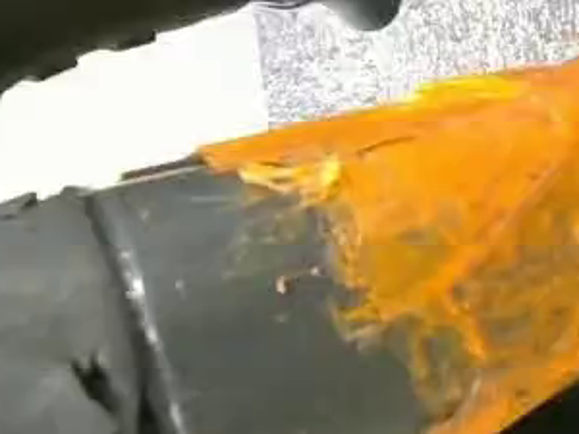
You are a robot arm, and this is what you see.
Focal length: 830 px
The point at (417, 70) has a depth from the camera of 0.846 meters.
The camera sees the point at (350, 68) at a depth of 0.966 meters.
By my estimate, the point at (367, 60) is 0.928 meters from the camera.
The point at (448, 47) appears at a camera distance of 0.793 meters.
In the real scene, the point at (448, 47) and the point at (417, 70) are separated by 0.059 meters, point to point.
